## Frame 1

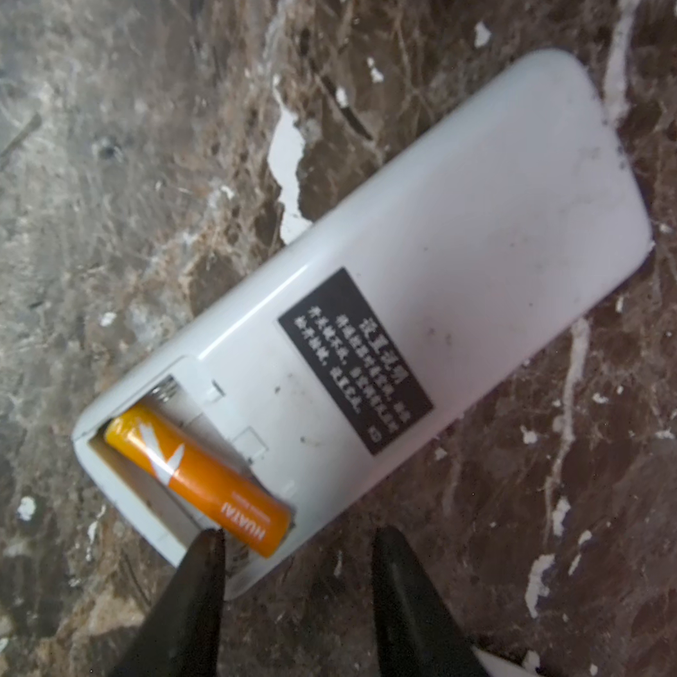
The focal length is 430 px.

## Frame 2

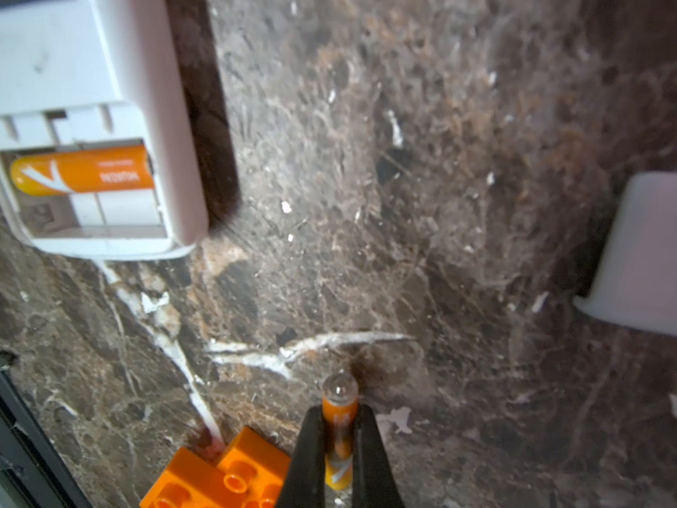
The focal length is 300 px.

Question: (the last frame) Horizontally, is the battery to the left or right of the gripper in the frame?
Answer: Left

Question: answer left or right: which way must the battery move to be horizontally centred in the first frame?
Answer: Right

